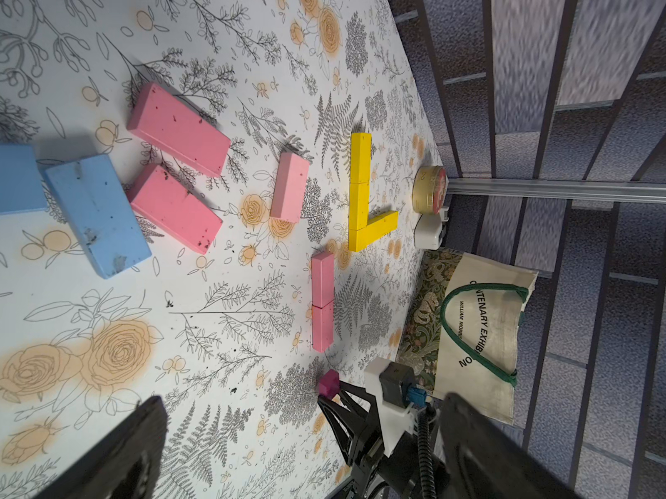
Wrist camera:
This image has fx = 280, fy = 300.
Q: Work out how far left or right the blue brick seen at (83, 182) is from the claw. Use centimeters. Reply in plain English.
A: Measured sideways from the fingers, the position of the blue brick seen at (83, 182) is 11.1 cm to the left.
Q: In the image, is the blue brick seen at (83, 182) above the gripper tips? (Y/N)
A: Y.
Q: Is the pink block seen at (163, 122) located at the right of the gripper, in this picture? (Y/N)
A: N
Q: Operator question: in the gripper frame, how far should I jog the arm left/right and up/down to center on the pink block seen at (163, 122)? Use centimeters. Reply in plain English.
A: To line the gripper up with the pink block seen at (163, 122) in its own frame, it should move 8.2 cm to the left and 7.5 cm up.
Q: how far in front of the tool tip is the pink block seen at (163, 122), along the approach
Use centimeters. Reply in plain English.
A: Moving straight along its axis, the tool tip reaches the level of the pink block seen at (163, 122) after 12.2 cm.
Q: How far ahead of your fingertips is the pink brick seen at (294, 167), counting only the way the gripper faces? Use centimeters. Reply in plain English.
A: Measured along the approach axis, the fingertips are short of the pink brick seen at (294, 167) by 20.7 cm.
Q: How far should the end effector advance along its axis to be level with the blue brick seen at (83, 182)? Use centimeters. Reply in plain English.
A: Looking down the gripper's axis, the fingertips are behind the blue brick seen at (83, 182) by 8.1 cm.
